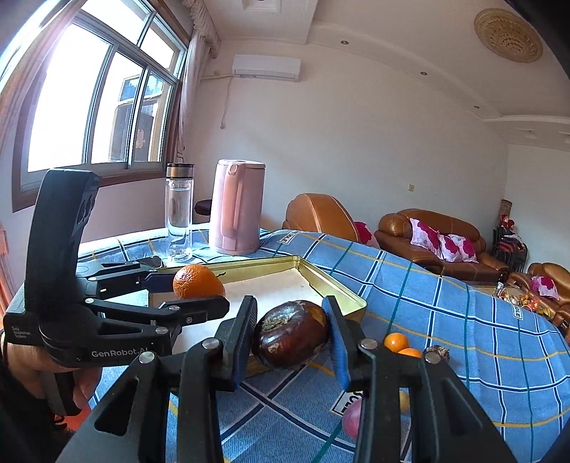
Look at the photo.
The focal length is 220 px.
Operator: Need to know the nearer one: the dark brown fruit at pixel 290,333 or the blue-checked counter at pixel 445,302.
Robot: The dark brown fruit
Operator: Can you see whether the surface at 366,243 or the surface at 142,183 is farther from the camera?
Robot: The surface at 366,243
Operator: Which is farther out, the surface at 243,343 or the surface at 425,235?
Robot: The surface at 425,235
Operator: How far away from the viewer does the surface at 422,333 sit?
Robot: ~11.8 inches
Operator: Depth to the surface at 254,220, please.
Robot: ~21.3 inches
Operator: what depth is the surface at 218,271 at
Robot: ~14.3 inches
